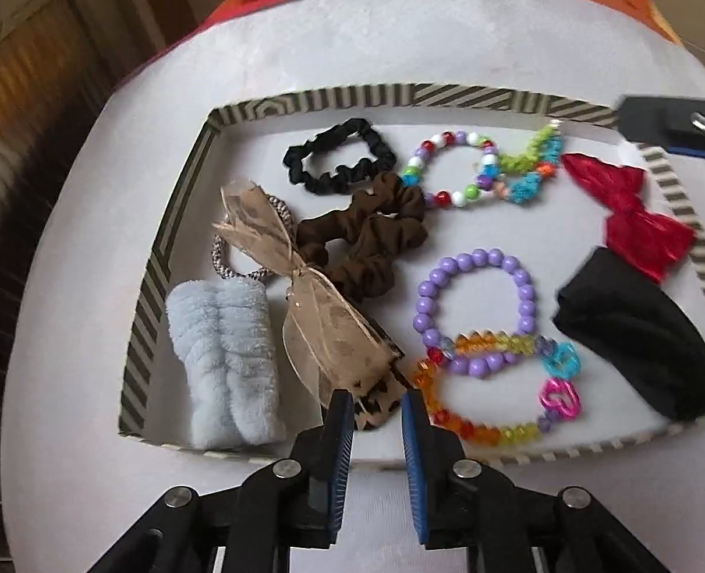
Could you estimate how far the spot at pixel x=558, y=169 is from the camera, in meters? about 0.214 metres
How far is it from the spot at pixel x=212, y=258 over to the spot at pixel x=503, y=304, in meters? about 0.172 metres
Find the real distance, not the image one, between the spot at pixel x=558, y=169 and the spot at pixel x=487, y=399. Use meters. about 0.169 metres
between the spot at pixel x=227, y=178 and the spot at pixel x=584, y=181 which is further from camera the spot at pixel x=227, y=178
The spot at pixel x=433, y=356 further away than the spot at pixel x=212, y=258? no
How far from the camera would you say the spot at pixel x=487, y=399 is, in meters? about 0.159 metres
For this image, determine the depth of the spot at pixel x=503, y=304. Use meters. about 0.178 metres
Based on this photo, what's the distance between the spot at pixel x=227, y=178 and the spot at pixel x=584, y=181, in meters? about 0.247 metres
